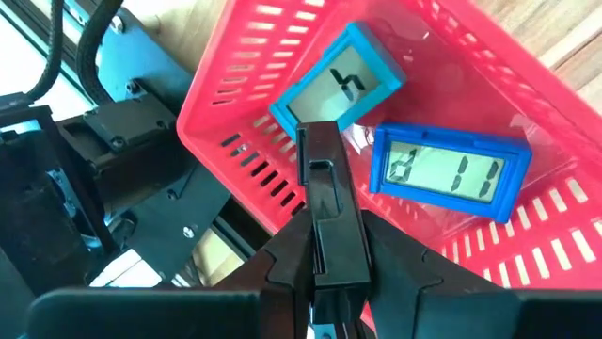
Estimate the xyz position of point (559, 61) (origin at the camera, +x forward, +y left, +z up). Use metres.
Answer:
(0.114, -0.097, 0.042)

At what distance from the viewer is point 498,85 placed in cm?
12.3

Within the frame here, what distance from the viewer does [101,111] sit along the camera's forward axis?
0.16 metres

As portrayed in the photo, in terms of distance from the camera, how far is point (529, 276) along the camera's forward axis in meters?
0.11

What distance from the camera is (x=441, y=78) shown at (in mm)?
134

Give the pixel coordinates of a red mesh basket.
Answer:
(246, 122)

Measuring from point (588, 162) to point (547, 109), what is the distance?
0.128ft

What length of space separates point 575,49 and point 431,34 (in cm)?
5.1

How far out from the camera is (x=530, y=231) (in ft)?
0.41

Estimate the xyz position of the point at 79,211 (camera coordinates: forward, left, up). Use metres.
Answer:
(0.156, 0.116, -0.021)

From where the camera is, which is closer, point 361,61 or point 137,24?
point 361,61

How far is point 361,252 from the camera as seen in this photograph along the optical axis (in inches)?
3.16

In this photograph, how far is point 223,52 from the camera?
0.12 metres

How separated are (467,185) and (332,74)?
8.0 cm

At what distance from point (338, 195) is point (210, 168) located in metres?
0.08

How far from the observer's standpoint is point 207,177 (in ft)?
0.67

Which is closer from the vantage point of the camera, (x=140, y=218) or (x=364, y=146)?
(x=364, y=146)

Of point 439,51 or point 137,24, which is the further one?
point 137,24
